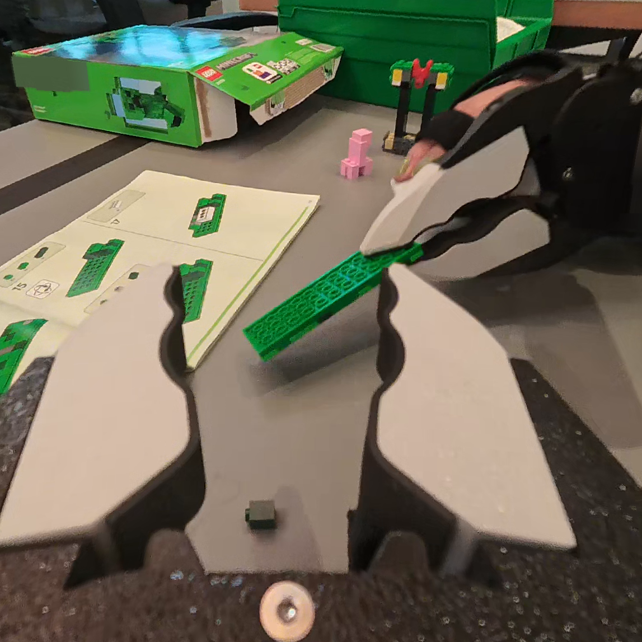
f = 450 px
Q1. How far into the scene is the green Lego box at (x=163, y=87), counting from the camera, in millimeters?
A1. 431 mm

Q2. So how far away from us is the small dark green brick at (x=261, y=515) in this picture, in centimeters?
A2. 17.6 cm

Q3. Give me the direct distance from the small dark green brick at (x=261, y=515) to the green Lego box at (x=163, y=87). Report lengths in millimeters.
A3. 425 mm

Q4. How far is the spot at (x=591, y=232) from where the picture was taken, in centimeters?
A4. 24.9 cm

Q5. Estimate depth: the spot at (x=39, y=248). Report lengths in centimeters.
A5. 31.3 cm

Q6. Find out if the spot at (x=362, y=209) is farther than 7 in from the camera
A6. yes

